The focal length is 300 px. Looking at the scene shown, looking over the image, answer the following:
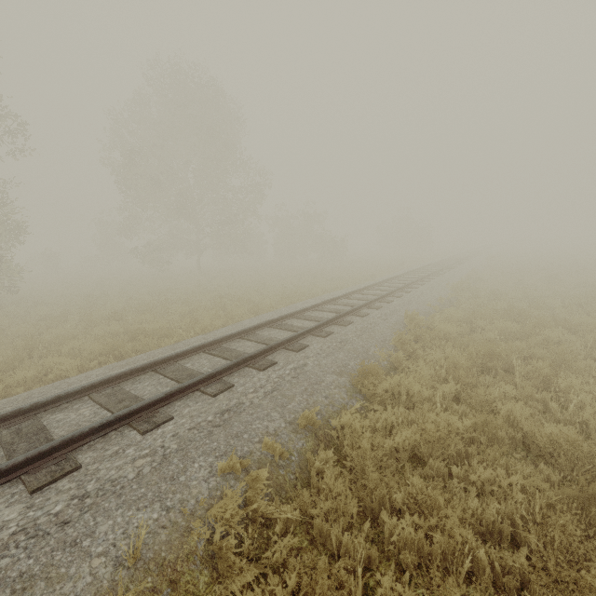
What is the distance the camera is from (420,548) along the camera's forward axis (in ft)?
10.1

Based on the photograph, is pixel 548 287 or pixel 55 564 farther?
pixel 548 287

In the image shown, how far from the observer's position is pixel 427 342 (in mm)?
8273

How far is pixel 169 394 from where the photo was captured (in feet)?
16.4

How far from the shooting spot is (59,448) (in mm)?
3844

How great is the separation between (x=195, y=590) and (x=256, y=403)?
2.62 metres

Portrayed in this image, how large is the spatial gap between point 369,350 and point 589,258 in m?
31.8

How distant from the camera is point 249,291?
1764 centimetres

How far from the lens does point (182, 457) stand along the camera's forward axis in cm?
399

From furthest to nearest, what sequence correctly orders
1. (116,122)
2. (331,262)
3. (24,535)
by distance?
(331,262) > (116,122) > (24,535)

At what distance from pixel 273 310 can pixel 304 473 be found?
8.66 metres

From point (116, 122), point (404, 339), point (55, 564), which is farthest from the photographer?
point (116, 122)

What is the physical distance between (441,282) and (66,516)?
58.7 ft

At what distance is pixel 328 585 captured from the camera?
2.73 metres

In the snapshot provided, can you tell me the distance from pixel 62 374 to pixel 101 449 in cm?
421

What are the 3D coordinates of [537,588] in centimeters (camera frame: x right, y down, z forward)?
(205, 248, 255)

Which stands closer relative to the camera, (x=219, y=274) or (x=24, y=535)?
(x=24, y=535)

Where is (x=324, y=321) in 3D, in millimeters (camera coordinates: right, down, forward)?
(785, 702, 8812)

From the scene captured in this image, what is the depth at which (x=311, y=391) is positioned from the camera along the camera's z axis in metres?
5.61

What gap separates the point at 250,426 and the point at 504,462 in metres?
3.54

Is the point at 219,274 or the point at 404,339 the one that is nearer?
the point at 404,339

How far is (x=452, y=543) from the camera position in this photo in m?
2.94
